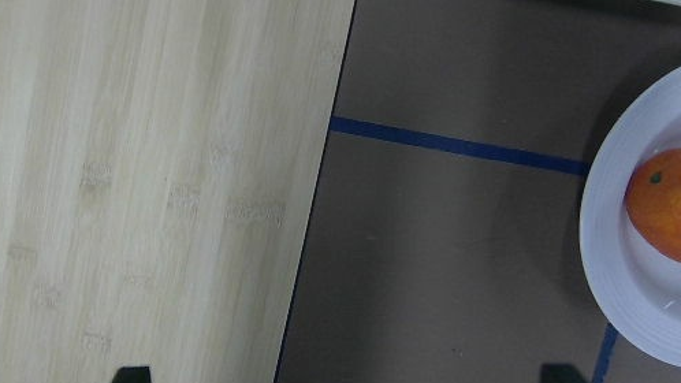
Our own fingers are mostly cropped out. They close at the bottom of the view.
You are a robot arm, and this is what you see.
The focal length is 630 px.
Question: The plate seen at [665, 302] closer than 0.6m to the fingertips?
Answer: Yes

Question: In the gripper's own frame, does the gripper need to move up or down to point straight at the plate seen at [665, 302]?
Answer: It's down in the gripper's frame.

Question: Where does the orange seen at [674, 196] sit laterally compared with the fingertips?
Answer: It comes to 226mm to the right.

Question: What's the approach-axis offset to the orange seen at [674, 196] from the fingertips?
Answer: Close to 232mm.

